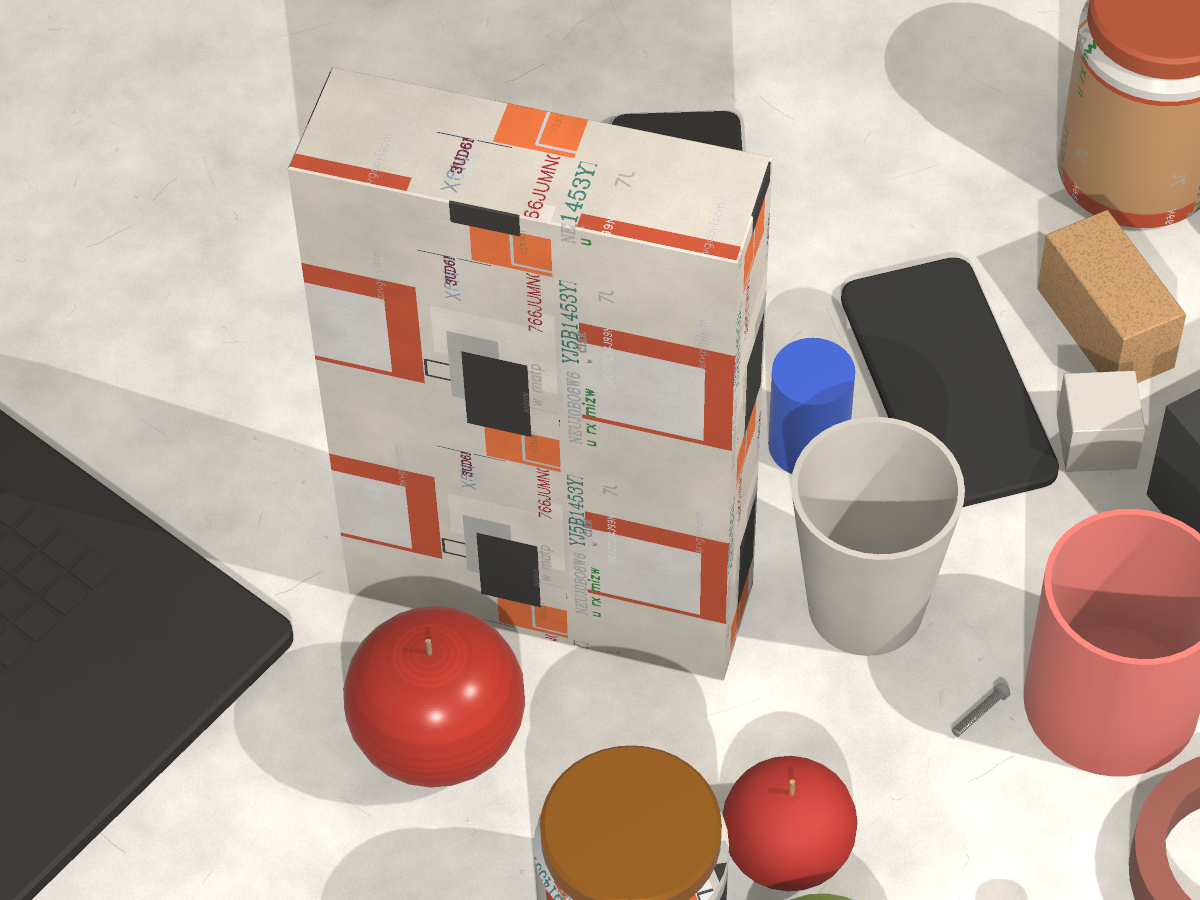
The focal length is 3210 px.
> Does the cup seen at (873, 512) sit beyond the 100 cm mark from the camera? Reply YES or NO.
YES
> For this image, determine the depth of the cylinder seen at (807, 396). (Unit: centimeters)
154 cm
> Range to the box seen at (1110, 298) in centimeters?
159 cm
> Distance, the cylinder seen at (807, 396) to the box seen at (1110, 298) in centimeters?
17 cm
> i need the depth for point (3, 879)
(Unit: centimeters)
146 cm
> Estimate the distance between the camera and point (927, 328). (Unit: centimeters)
163 cm
